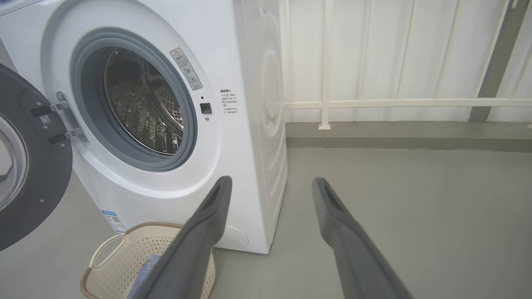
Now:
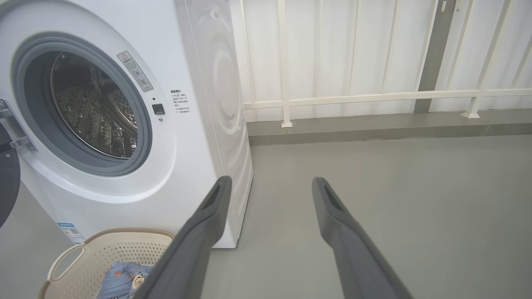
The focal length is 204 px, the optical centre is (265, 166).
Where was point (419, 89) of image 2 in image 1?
[478, 95]
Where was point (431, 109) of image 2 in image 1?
[490, 118]
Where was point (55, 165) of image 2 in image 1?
[104, 157]
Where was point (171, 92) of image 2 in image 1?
[221, 91]
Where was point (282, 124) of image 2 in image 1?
[320, 126]
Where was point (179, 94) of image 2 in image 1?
[229, 94]
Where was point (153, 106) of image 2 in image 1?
[201, 105]
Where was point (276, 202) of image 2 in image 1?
[311, 209]
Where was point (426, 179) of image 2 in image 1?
[484, 198]
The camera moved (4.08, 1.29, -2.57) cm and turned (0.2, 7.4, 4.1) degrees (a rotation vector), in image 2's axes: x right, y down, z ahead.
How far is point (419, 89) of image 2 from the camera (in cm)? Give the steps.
Match in image 1: (478, 95)
Lens distortion: too large to triangulate
Depth by eye ≈ 120.2 cm
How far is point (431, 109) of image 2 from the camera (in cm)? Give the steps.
Match in image 1: (490, 118)
Lens distortion: too large to triangulate
Depth by eye ≈ 131.0 cm
